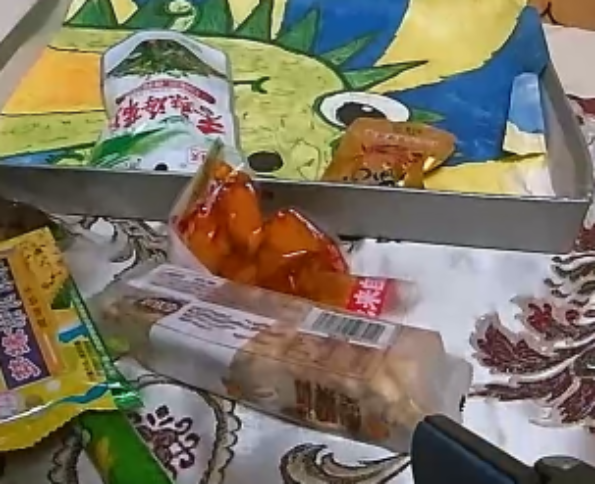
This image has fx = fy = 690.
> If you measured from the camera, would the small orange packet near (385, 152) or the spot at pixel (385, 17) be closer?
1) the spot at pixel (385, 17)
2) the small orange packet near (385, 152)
2
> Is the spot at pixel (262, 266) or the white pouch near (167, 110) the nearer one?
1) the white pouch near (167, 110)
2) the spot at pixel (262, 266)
2
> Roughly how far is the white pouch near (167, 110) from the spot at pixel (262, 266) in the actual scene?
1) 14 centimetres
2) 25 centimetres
1
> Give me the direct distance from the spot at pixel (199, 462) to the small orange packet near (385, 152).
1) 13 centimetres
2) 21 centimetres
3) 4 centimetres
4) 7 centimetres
2
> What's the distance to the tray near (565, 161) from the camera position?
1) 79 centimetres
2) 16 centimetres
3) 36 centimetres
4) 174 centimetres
3
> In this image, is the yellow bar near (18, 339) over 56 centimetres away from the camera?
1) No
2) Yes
1
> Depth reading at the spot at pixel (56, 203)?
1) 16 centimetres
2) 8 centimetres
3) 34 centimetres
3
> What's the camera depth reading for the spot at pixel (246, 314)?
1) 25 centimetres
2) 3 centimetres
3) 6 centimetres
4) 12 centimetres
1
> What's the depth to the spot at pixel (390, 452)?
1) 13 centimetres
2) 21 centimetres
2
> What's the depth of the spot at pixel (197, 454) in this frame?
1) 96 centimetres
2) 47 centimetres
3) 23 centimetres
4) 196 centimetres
3
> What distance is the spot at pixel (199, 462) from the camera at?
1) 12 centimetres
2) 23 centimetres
2
